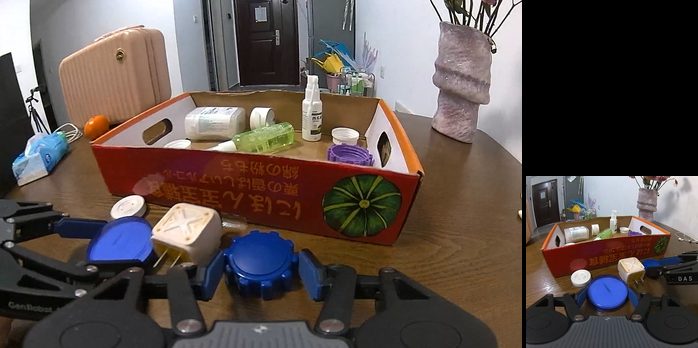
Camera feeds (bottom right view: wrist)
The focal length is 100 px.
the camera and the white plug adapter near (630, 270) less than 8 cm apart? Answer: no
